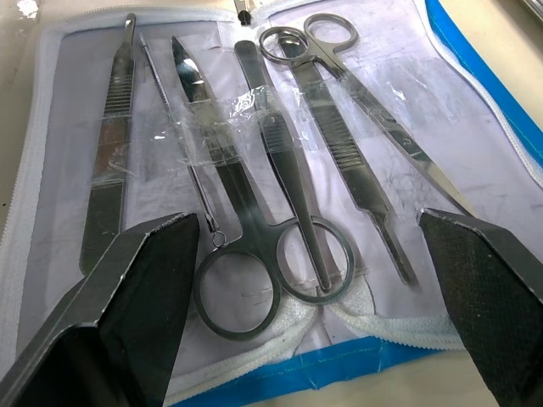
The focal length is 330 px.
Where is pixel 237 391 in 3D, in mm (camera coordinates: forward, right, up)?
(83, -8, -48)

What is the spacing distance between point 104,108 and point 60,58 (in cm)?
4.0

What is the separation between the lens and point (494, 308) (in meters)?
0.068

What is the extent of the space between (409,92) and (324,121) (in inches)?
1.45

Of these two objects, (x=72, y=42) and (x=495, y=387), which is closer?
(x=495, y=387)

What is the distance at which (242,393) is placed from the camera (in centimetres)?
8.3

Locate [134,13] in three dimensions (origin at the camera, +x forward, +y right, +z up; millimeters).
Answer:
(155, -63, 87)

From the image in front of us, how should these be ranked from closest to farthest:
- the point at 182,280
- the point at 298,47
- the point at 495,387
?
the point at 495,387 < the point at 182,280 < the point at 298,47

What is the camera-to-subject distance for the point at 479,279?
72 mm

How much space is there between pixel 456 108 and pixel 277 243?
83 mm

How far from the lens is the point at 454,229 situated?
8.1 centimetres

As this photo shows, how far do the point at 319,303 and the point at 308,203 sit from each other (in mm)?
31

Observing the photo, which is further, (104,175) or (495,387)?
(104,175)

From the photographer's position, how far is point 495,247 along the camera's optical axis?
0.220 ft

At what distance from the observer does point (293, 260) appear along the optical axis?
100mm

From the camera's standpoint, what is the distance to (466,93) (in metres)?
0.124

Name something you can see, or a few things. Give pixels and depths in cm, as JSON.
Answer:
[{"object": "instruments", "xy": [280, 179], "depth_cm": 11.1}]

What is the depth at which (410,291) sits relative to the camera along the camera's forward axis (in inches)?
3.70
